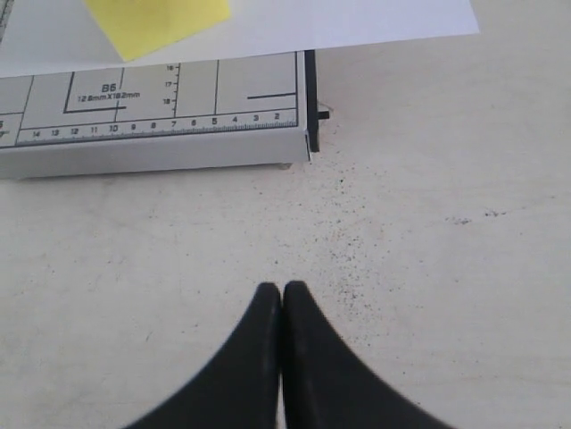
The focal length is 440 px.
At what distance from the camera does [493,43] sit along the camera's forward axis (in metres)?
0.25

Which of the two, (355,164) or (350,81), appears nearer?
(355,164)

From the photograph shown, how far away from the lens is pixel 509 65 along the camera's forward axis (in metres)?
0.24

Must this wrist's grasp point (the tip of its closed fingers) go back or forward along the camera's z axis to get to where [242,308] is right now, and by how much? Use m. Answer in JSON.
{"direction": "forward", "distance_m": 0.092}

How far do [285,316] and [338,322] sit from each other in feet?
0.37

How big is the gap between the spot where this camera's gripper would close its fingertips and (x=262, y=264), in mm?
99

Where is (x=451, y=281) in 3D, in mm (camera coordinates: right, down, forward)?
(77, 39, 203)

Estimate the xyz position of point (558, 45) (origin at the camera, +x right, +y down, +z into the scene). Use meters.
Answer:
(0.151, -0.083, 0.243)

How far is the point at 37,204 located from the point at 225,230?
11.2 cm

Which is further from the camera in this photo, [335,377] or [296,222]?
[296,222]

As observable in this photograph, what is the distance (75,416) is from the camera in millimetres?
203

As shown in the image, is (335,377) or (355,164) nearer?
(335,377)

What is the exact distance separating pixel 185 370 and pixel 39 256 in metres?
0.10

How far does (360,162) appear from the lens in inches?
9.17

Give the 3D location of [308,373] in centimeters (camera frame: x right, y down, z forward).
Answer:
(0.4, 3.0, 7.5)

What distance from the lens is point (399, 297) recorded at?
0.669 ft

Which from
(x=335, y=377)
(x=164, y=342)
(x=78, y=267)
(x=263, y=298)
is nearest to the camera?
(x=335, y=377)

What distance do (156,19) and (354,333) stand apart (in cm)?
17.7

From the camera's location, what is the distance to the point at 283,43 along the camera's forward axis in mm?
223

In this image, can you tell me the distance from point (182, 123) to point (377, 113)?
0.347 feet

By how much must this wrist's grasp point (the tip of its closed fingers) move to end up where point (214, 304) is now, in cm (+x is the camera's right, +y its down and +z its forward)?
(-3.3, 2.1, 9.4)

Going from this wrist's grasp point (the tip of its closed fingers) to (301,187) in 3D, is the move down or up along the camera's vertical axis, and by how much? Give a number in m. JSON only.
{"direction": "up", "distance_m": 0.037}

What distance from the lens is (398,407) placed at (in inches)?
2.53

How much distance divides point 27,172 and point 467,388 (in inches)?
9.52

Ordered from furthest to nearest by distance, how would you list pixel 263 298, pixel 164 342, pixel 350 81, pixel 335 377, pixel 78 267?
pixel 350 81 → pixel 78 267 → pixel 164 342 → pixel 263 298 → pixel 335 377

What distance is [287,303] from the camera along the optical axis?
102 mm

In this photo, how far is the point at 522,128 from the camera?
228 mm
